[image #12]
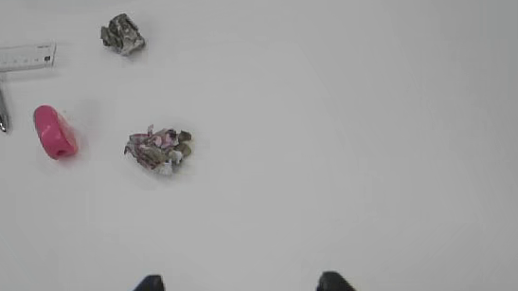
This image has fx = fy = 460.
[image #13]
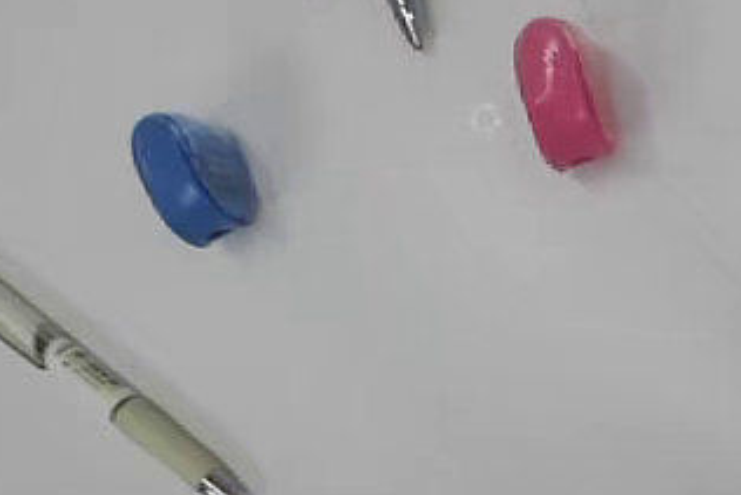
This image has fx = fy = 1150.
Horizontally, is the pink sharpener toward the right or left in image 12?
left
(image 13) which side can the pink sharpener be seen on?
right
